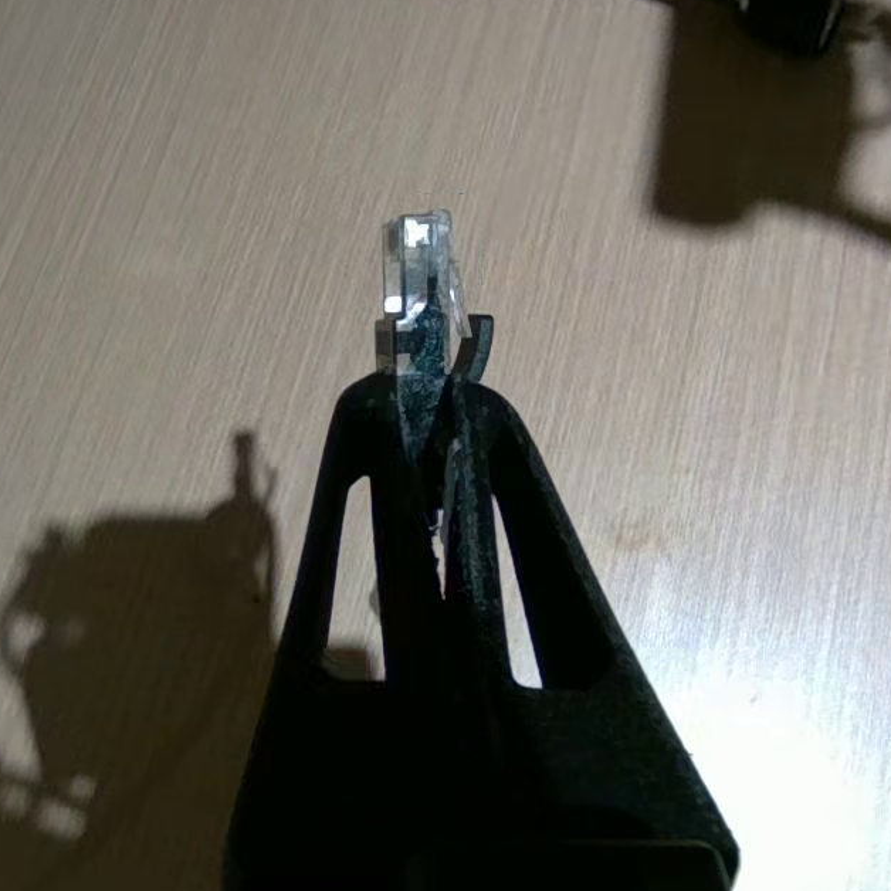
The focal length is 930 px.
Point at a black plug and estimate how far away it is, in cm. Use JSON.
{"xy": [792, 4], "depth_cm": 33.0}
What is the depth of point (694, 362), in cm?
31.4
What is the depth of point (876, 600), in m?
0.29
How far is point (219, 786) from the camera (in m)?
0.29
